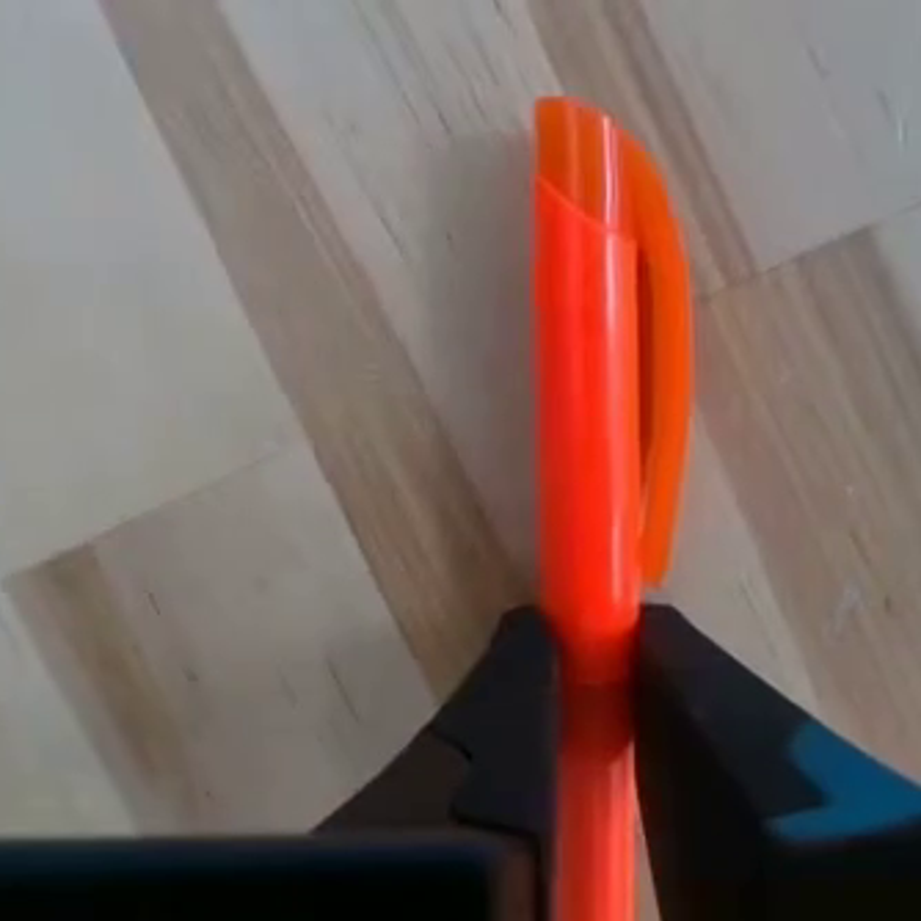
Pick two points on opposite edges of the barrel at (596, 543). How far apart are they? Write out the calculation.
Physical size ~ 1.0 cm
Endpoints: (542, 545), (639, 543)
Apparent size = sqrt((639 - 542)**2 + (545 - 543)**2) = 97 px
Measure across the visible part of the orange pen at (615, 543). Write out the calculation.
Physical size ~ 1.5 cm
Endpoints: (536, 543), (671, 543)
Apparent size = 671 - 536 = 135 px
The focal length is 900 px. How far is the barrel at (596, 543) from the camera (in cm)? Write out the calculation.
Depth = focal length * physical size / apparent size = 900 * 1.0 / 97 = 9.3 cm
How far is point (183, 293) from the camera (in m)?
0.096
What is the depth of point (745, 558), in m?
0.100
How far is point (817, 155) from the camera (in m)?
0.092
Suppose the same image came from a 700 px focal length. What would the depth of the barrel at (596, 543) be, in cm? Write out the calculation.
Depth = focal length * physical size / apparent size = 700 * 1.0 / 97 = 7.2 cm
